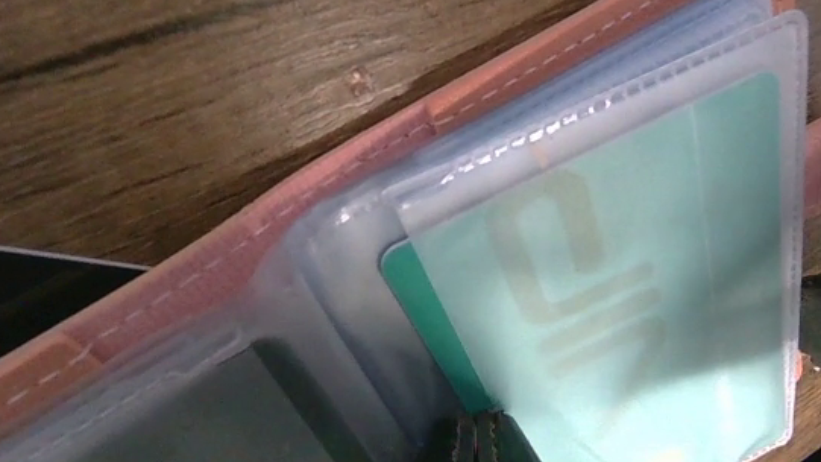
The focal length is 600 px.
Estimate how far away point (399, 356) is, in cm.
7.7
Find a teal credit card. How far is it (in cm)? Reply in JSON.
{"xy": [598, 300], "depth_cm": 8.4}
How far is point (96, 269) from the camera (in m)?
0.06
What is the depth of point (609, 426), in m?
0.10
